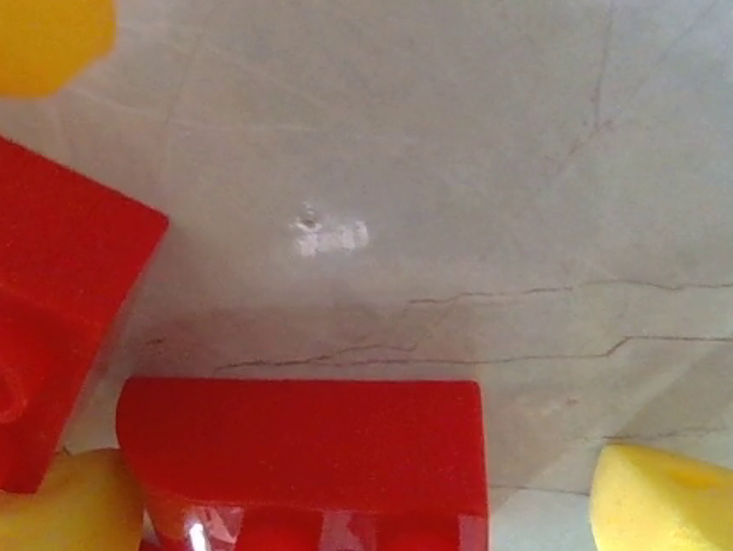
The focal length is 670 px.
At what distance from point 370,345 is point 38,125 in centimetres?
4.5

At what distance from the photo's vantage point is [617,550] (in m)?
0.088

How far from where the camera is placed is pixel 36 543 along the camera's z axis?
6.8 centimetres

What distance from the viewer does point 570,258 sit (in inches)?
2.90

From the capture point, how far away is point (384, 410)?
0.084m

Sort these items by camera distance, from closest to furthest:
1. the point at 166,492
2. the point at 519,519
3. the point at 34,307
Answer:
the point at 34,307
the point at 166,492
the point at 519,519

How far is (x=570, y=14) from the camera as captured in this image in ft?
0.190

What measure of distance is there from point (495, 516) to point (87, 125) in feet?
0.257

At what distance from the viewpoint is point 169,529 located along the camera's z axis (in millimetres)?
85

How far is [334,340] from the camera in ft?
0.275

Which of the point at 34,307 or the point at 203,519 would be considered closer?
the point at 34,307

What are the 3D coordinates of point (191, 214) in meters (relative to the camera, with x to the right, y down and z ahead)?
(-0.020, -0.007, 0.074)

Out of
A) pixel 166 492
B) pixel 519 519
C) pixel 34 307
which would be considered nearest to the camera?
pixel 34 307

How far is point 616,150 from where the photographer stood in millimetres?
65

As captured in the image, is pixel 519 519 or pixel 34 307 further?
pixel 519 519

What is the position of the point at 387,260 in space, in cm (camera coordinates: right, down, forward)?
(0.2, -0.2, 7.6)

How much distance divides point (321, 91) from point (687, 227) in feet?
0.133

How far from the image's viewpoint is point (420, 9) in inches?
2.31

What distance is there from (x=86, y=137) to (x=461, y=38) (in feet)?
0.132

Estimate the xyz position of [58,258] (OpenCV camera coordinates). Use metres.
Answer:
(-0.029, -0.002, 0.063)

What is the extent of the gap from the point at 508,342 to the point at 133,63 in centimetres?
5.2

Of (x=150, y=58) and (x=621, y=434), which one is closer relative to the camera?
(x=150, y=58)

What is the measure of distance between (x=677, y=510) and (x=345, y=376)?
0.132ft
